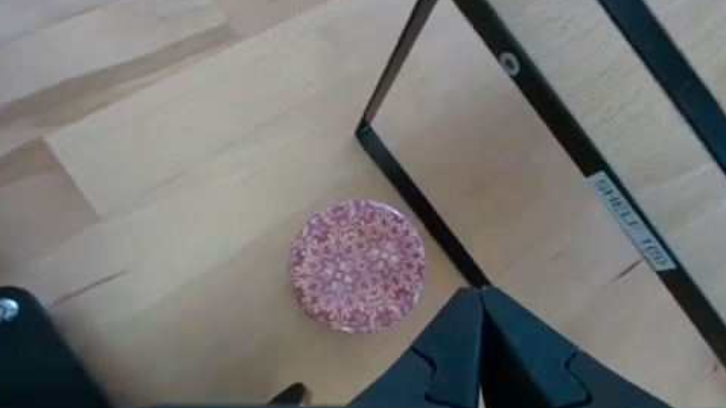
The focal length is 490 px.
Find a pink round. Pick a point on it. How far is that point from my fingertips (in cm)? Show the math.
Where the fingertips would meet: pixel (475, 308), depth ≈ 11.0 cm
Pink round: pixel (359, 265), depth ≈ 22.3 cm
Ahead = object depth − fingertip depth = 22.3 − 11.0 = 11.3 cm
Right of the fingertips ≈ -4.1 cm
Down from the fingertips ≈ 0.0 cm
Total distance = √(ahead² + right² + down²) = √(11.3² + (-4.1)² + 0.0²) = 12.0 cm
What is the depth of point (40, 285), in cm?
22.1
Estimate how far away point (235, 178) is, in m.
0.254
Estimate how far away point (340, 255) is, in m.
0.221
